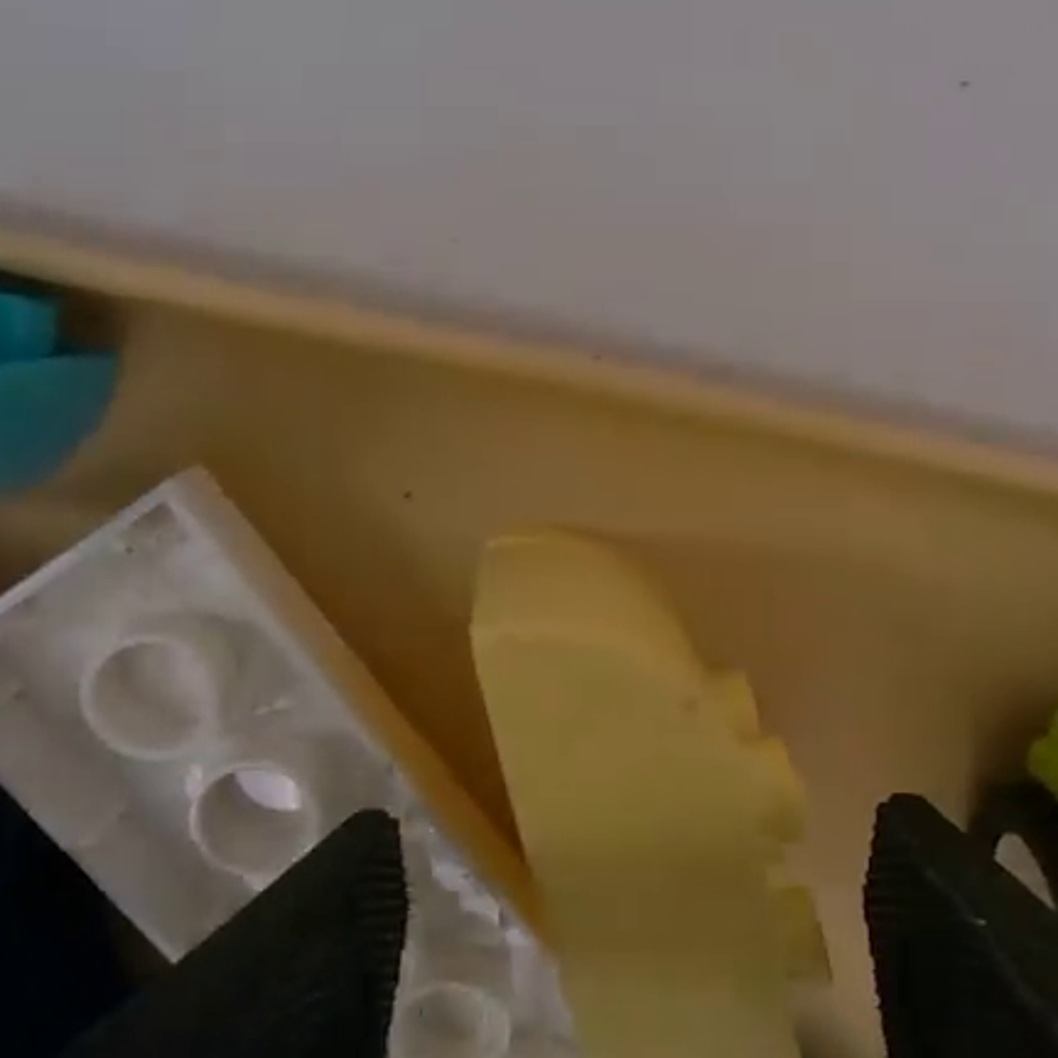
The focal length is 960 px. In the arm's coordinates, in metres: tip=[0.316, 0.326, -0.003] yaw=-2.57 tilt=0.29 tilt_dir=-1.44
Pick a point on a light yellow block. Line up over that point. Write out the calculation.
Light yellow block: pixel (656, 806)
Where the gripper would land: (642, 855)
Error right in the picture ≈ 0.000 m
Error up in the picture ≈ 0.009 m
Picture right, in the arm's axes = (cos(yaw), sin(yaw)) = (cos(-2.57), sin(-2.57)) = (-0.841, -0.541)
Picture up, in the arm's axes = (-sin(yaw), cos(yaw)) = (0.541, -0.841)
Move = error right × picture right + error up × picture up = 0.000 × (-0.841, -0.541) + 0.009 × (0.541, -0.841) = (0.005, -0.008) m
New position = tip + move = (0.316, 0.326) + (0.005, -0.008) = (0.321, 0.318) m
Distance to move = √(0.005² + (-0.008)²) = 0.009 m
Lined up already (within 0.02 m)? 0.009 < 0.02, so yes
